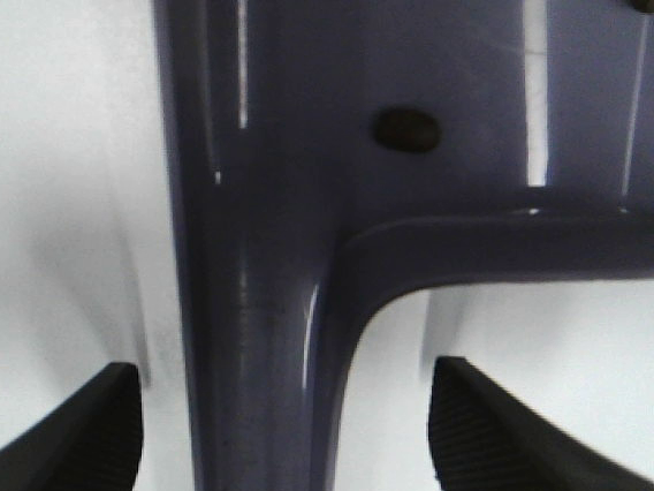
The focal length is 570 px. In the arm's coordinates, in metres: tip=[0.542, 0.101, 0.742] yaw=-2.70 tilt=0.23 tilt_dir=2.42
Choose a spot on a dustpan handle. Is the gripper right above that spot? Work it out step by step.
Dustpan handle: at (264, 380)
Where the gripper would land: (277, 358)
Gap right in the image: about -0.003 m
Gap up in the image: about -0.006 m
Image right, in the arm's axes = (cos(yaw), sin(yaw)) = (cos(-2.70), sin(-2.70)) = (-0.904, -0.427)
Image up, in the arm's axes = (-sin(yaw), cos(yaw)) = (0.427, -0.904)
Move = gap right * image right + gap up * image up = -0.003 * (-0.904, -0.427) + (-0.006) * (0.427, -0.904) = (0.000, 0.007) m
Goal = tip + move = (0.542, 0.101) + (0.000, 0.007) = (0.542, 0.108) m
Distance to move = sqrt(0.000^2 + 0.007^2) = 0.007 m
Lined up (within 0.02 m)? 0.007 < 0.02, so yes
